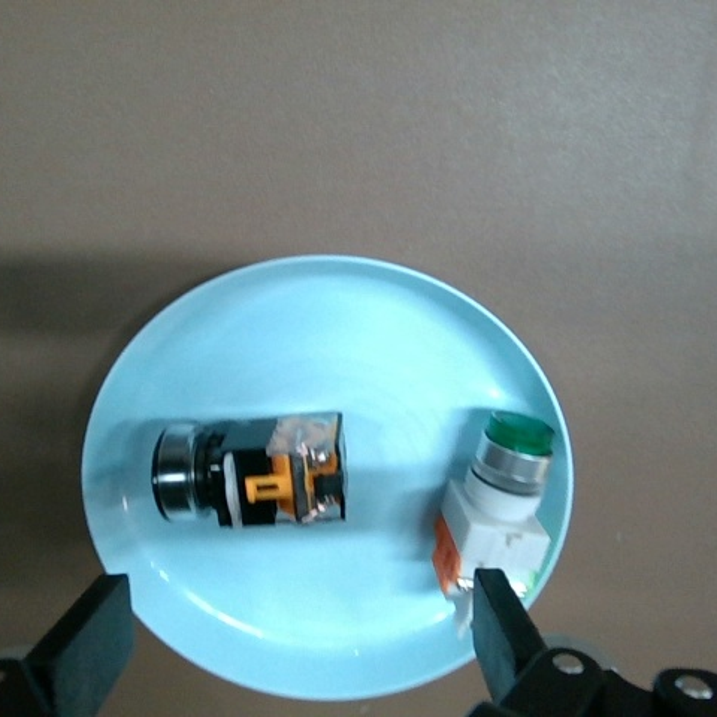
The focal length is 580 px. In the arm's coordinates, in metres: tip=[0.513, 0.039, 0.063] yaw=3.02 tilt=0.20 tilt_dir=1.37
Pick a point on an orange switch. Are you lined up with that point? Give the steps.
Orange switch: pixel (251, 472)
Where the gripper would land: (314, 515)
Offset right in the image ≈ -0.021 m
Offset up in the image ≈ 0.015 m
Image right, in the arm's axes = (cos(yaw), sin(yaw)) = (cos(3.02), sin(3.02)) = (-0.993, 0.121)
Image up, in the arm's axes = (-sin(yaw), cos(yaw)) = (-0.121, -0.993)
Move = offset right × image right + offset up × image up = -0.021 × (-0.993, 0.121) + 0.015 × (-0.121, -0.993) = (0.019, -0.017) m
Goal = tip + move = (0.513, 0.039) + (0.019, -0.017) = (0.532, 0.022) m
Distance to move = √(0.019² + (-0.017)²) = 0.025 m
Lined up (within 0.02 m)? 0.025 ≥ 0.02, so no
